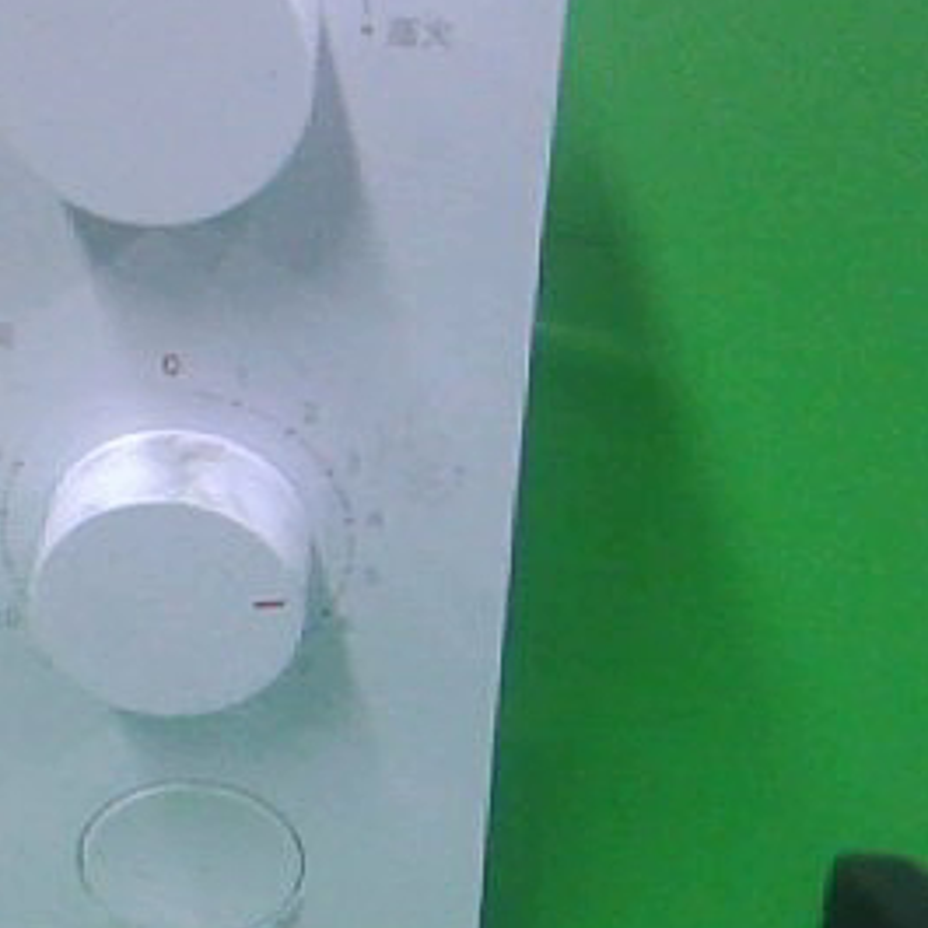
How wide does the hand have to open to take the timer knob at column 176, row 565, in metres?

about 0.036m

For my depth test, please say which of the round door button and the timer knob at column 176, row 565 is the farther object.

the round door button

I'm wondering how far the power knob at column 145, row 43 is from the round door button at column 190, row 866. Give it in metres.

about 0.137m

